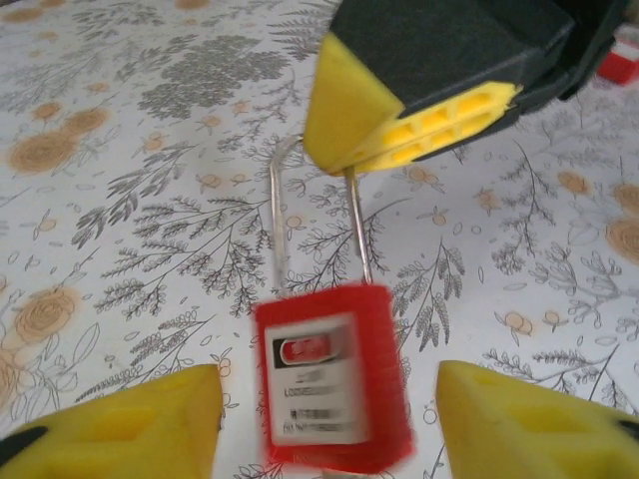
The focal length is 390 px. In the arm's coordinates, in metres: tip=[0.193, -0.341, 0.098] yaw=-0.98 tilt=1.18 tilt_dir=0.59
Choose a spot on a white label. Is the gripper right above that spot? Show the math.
White label: pixel (315, 379)
Spot straight below the gripper: (330, 382)
Offset right in the image ≈ -0.004 m
Offset up in the image ≈ 0.000 m
Image right, in the arm's axes = (cos(yaw), sin(yaw)) = (cos(-0.98), sin(-0.98)) = (0.557, -0.830)
Image up, in the arm's axes = (-sin(yaw), cos(yaw)) = (0.830, 0.557)
Move = offset right × image right + offset up × image up = -0.004 × (0.557, -0.830) + 0.000 × (0.830, 0.557) = (-0.002, 0.003) m
New position = tip + move = (0.193, -0.341) + (-0.002, 0.003) = (0.191, -0.338) m
Length of the move = √((-0.002)² + 0.003²) = 0.004 m
Lined up (within 0.02 m)? 0.004 < 0.02, so yes
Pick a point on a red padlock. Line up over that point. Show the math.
Red padlock: pixel (334, 384)
Spot straight below the gripper: (330, 382)
Offset right in the image ≈ 0.001 m
Offset up in the image ≈ -0.002 m
Image right, in the arm's axes = (cos(yaw), sin(yaw)) = (cos(-0.98), sin(-0.98)) = (0.557, -0.830)
Image up, in the arm's axes = (-sin(yaw), cos(yaw)) = (0.830, 0.557)
Move = offset right × image right + offset up × image up = 0.001 × (0.557, -0.830) + (-0.002) × (0.830, 0.557) = (-0.001, -0.002) m
New position = tip + move = (0.193, -0.341) + (-0.001, -0.002) = (0.192, -0.343) m
Length of the move = √((-0.001)² + (-0.002)²) = 0.002 m
Lined up to begin with (within 0.02 m)? 0.002 < 0.02, so yes
